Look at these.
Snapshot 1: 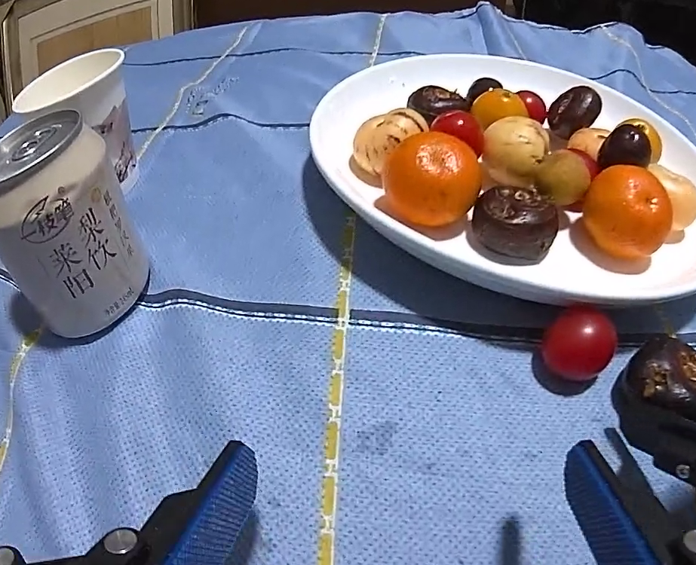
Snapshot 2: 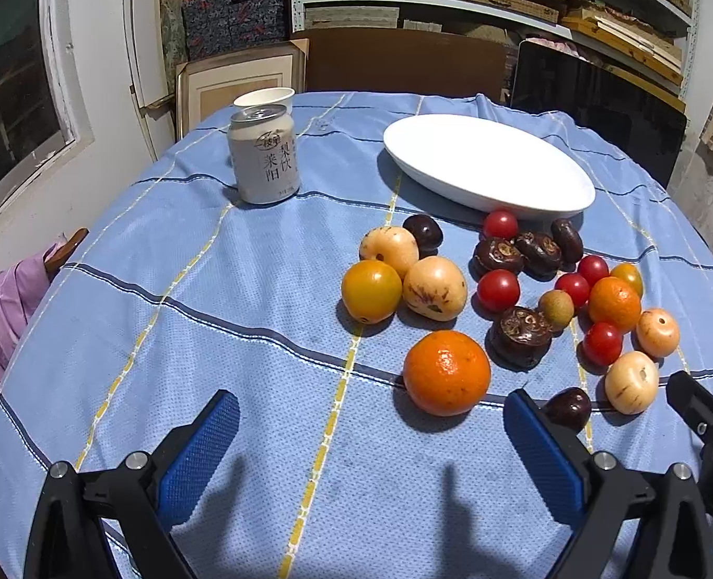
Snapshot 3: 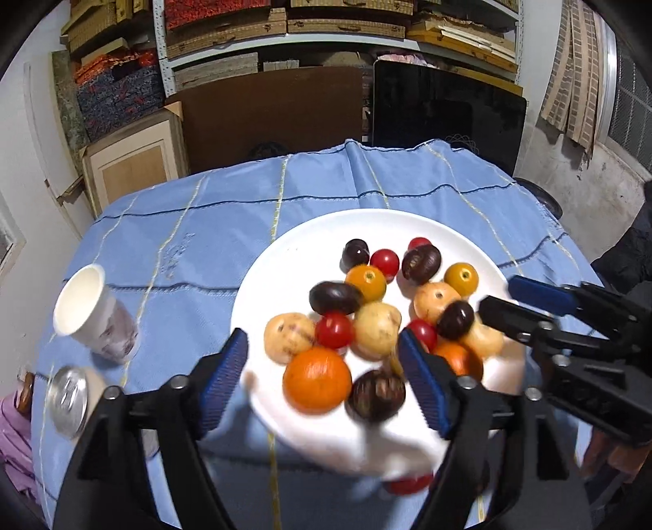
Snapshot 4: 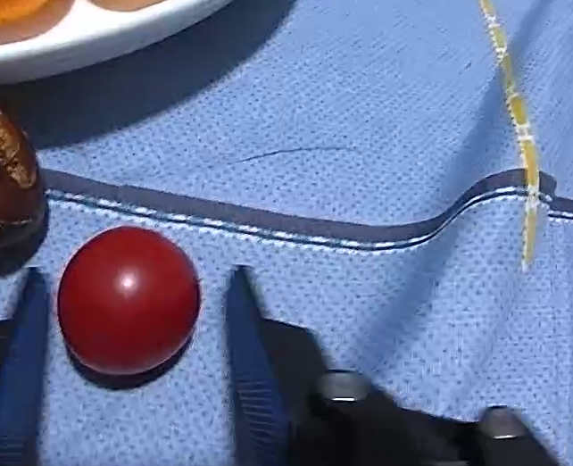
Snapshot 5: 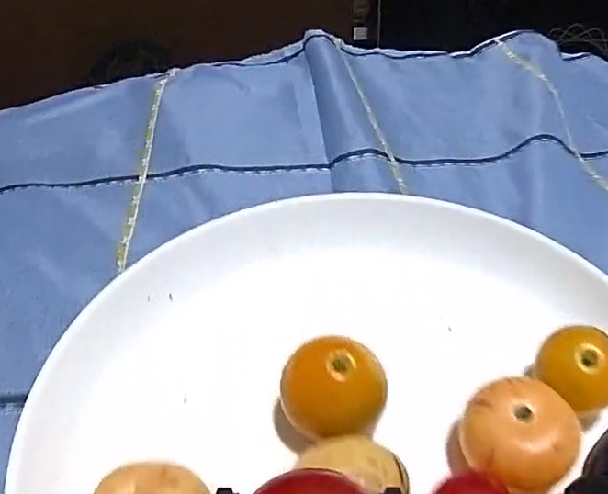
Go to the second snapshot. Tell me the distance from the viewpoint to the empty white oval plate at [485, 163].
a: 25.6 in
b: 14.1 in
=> b: 14.1 in
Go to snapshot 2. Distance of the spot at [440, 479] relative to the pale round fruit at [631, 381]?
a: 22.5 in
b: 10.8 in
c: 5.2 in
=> c: 5.2 in
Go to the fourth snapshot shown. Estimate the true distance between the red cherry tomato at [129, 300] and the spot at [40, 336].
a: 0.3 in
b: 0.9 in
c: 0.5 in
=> b: 0.9 in
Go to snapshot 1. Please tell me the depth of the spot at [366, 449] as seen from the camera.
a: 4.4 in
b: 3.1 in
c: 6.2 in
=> c: 6.2 in
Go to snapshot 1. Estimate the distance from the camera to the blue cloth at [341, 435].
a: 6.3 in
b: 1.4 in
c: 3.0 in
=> a: 6.3 in
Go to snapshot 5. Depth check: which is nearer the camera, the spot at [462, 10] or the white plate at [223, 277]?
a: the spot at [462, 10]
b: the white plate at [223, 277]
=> b: the white plate at [223, 277]
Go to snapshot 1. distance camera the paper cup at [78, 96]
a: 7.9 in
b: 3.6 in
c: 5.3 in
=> a: 7.9 in
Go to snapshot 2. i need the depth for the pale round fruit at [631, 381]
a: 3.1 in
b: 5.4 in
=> b: 5.4 in
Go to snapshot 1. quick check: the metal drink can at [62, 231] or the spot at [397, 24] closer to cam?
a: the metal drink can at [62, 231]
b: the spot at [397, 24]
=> a: the metal drink can at [62, 231]
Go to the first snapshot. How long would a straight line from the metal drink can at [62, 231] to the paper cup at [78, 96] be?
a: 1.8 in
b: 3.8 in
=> b: 3.8 in
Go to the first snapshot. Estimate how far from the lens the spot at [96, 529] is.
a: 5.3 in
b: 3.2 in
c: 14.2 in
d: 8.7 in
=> a: 5.3 in
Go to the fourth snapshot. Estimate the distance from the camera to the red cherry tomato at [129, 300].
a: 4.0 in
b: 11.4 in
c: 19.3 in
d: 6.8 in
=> a: 4.0 in
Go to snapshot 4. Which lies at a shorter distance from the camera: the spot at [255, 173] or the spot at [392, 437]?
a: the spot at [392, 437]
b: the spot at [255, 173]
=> a: the spot at [392, 437]
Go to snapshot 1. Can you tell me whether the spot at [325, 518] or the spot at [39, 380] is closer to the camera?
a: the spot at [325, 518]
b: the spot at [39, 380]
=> a: the spot at [325, 518]
